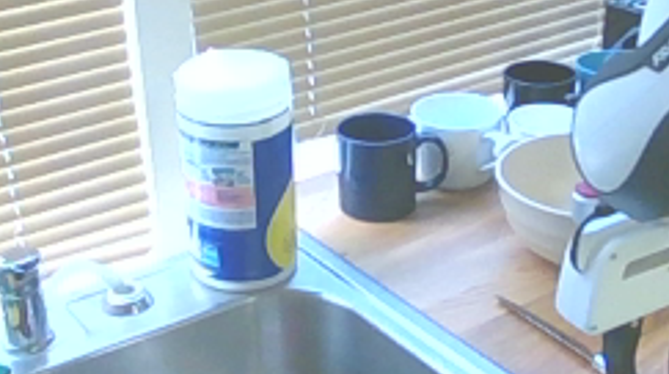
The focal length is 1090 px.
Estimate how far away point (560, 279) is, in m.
0.78
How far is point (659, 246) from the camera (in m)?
0.77
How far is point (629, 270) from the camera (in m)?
0.77
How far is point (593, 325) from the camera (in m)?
0.77
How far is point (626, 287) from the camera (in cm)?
77.0
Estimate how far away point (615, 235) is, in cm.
75.3
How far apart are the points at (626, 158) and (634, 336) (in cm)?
23.8
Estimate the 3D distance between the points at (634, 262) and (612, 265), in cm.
2.5
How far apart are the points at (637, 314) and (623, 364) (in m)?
0.05
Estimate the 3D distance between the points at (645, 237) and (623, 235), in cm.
2.0
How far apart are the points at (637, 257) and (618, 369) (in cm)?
10.6
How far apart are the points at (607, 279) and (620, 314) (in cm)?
3.9
